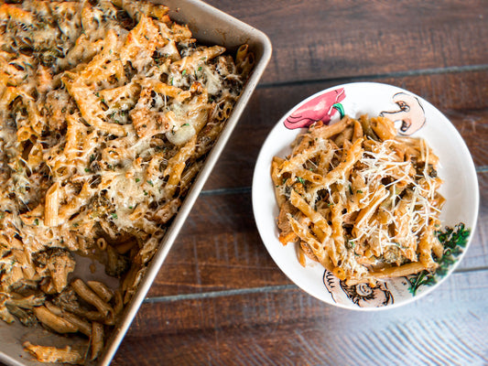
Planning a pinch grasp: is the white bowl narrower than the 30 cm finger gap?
yes
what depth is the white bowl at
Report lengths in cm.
52.0 cm
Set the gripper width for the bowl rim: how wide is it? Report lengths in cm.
20.9 cm
